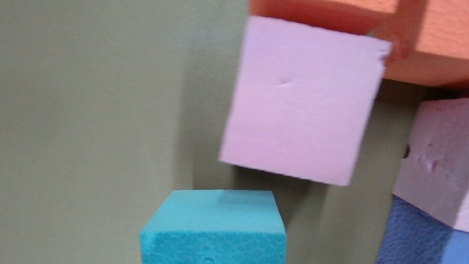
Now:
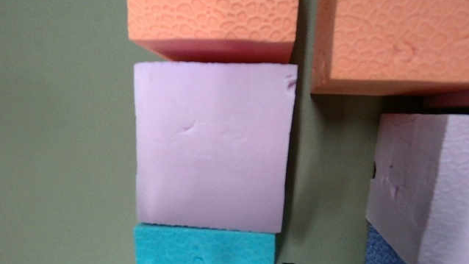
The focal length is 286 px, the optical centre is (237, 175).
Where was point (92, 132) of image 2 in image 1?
[153, 82]
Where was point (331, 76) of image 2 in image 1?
[417, 49]
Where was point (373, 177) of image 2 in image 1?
[406, 157]
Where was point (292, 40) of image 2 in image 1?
[393, 12]
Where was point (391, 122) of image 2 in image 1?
[433, 107]
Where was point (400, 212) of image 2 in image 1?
[437, 181]
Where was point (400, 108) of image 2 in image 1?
[437, 99]
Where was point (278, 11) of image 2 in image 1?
out of view
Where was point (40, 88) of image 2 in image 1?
[109, 32]
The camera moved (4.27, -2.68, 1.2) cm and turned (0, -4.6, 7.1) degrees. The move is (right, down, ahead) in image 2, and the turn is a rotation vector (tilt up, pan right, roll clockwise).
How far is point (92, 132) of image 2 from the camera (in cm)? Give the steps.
Match in image 1: (153, 82)
Lens distortion: small
With the camera's turn undone = (153, 82) rotated by (0, 4.6, -7.1) degrees = (167, 93)
Parallax in x = 167 - 92 = 75 px
Pixels from centre = 167 - 237 = -70 px
Depth = (focal length · move right - pixels from centre · move ahead) / parallax = (286 · 4.27 - (-70) · 1.2) / 75 = (1221.22 - (-84)) / 75 = 1305.22 / 75 = 17.4 cm
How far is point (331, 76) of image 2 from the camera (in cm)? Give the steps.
Match in image 1: (417, 49)
Lens distortion: small
With the camera's turn undone = (417, 49) rotated by (0, 4.6, -7.1) degrees = (432, 18)
Parallax in x = 432 - 331 = 101 px
Pixels from centre = 432 - 237 = 195 px
Depth = (focal length · move right - pixels from centre · move ahead) / parallax = (286 · 4.27 - 195 · 1.2) / 101 = (1221.22 - 234) / 101 = 987.22 / 101 = 9.8 cm
